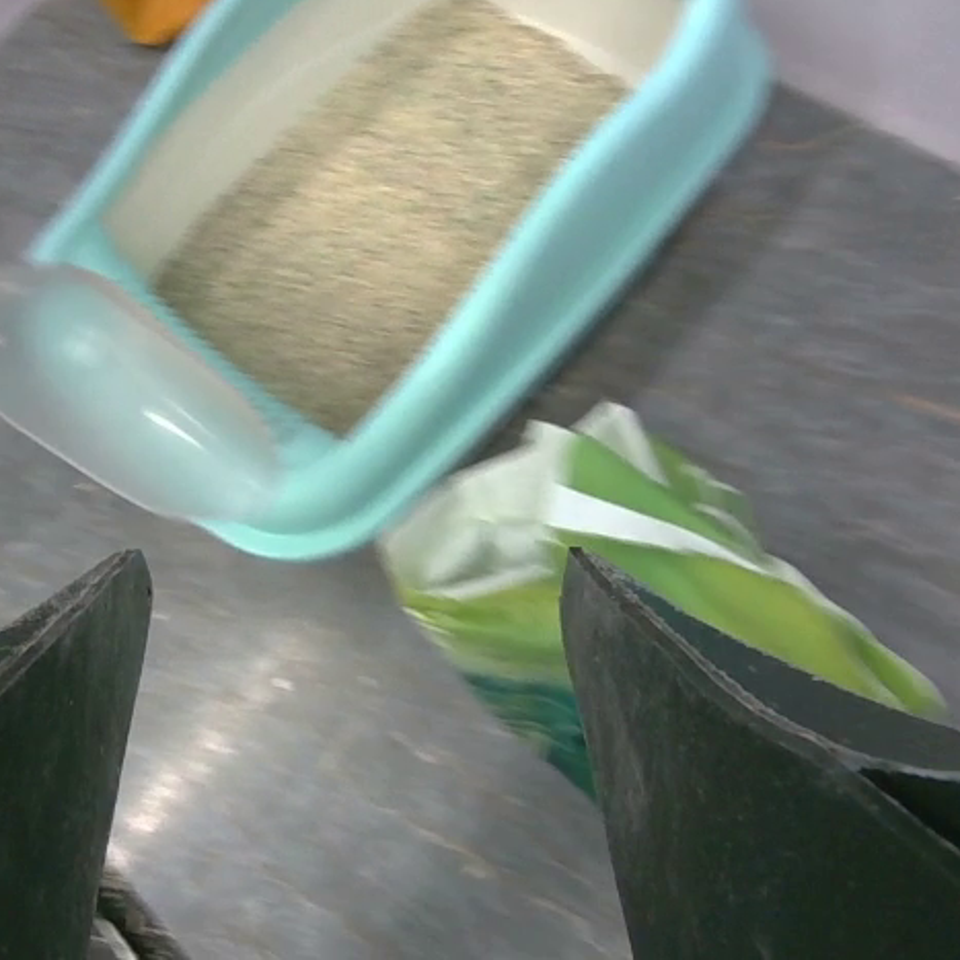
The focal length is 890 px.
Prompt: For the scoop at x=83, y=368 to switch to the other side of the gripper, must it move right or left in the camera's view?
Response: right

Prompt: If each half of the frame held a separate inventory, which half's inventory, right or left, would be missing the scoop at x=83, y=368?
Response: right

